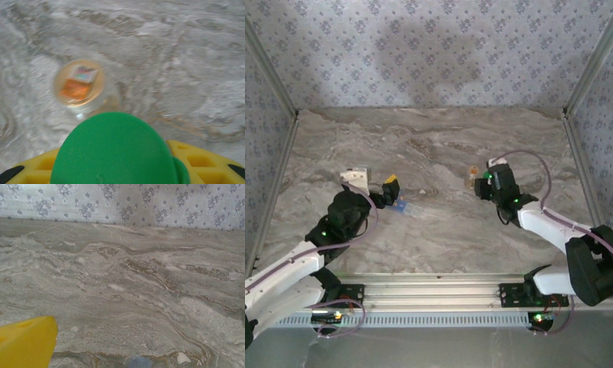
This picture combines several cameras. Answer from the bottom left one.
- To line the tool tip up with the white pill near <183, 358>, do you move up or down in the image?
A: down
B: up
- A
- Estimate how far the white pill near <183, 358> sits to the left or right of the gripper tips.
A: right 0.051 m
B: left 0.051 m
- A
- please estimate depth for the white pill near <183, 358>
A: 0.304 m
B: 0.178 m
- A
